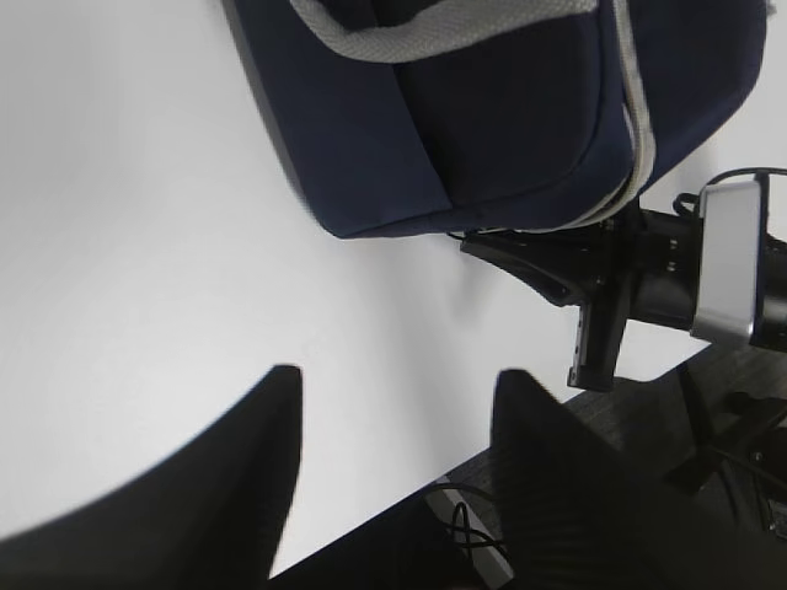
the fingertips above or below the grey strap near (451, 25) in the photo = Below.
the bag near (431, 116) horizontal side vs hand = Right.
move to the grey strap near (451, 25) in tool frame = Right by 1.6 cm; up by 7.7 cm; forward by 10.8 cm.
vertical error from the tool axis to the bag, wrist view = Up by 4.6 cm.
